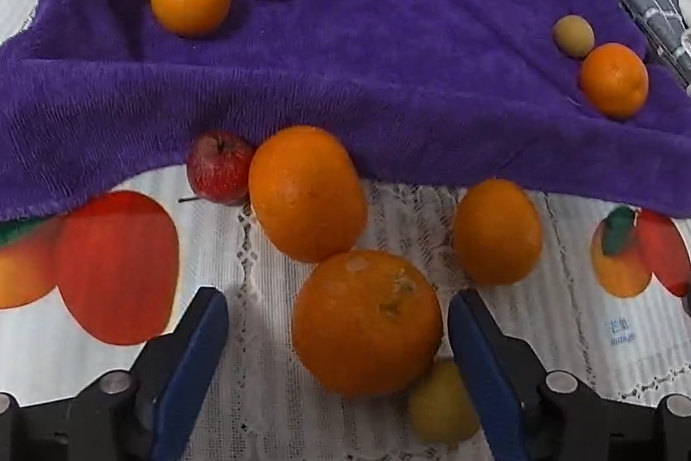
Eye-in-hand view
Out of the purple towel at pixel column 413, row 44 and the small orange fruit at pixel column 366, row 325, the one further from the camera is the purple towel.
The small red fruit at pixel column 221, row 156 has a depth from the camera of 13.0 centimeters.
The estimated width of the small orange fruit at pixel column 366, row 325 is 3.9 centimeters.
